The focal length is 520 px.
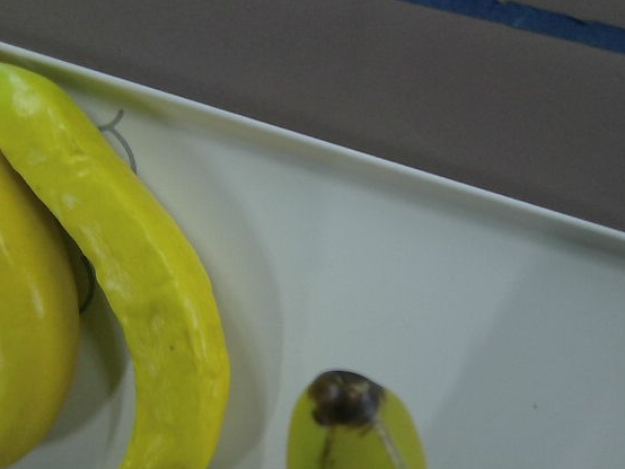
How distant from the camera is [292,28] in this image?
8.69 inches

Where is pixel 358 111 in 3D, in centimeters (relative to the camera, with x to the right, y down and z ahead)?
(1.9, -5.2, 21.9)

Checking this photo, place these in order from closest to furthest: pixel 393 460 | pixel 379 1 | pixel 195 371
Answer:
pixel 393 460, pixel 195 371, pixel 379 1

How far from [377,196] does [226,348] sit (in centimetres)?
8.7

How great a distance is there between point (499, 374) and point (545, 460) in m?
0.04

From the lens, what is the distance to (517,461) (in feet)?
0.71

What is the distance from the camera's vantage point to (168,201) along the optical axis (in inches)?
8.92

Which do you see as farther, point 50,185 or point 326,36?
point 326,36

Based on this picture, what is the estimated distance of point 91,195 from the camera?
19.6cm

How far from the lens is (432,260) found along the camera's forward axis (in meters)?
0.22

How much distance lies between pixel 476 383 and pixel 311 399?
4.02 inches

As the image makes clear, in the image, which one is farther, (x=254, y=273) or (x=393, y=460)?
(x=254, y=273)

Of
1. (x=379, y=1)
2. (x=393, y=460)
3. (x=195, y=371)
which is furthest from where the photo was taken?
(x=379, y=1)

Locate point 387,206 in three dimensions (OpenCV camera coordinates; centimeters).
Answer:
(3.1, -1.1, 21.8)

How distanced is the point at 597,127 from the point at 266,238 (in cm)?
14.2

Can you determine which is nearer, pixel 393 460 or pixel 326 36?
pixel 393 460

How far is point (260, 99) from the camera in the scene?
0.731 ft

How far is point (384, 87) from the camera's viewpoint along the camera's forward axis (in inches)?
8.57

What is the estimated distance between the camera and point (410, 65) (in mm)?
216

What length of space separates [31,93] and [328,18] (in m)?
0.12

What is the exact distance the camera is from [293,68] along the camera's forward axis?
0.725 ft

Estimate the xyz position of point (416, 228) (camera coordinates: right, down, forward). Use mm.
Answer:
(43, -3, 217)

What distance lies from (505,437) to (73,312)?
0.19 meters
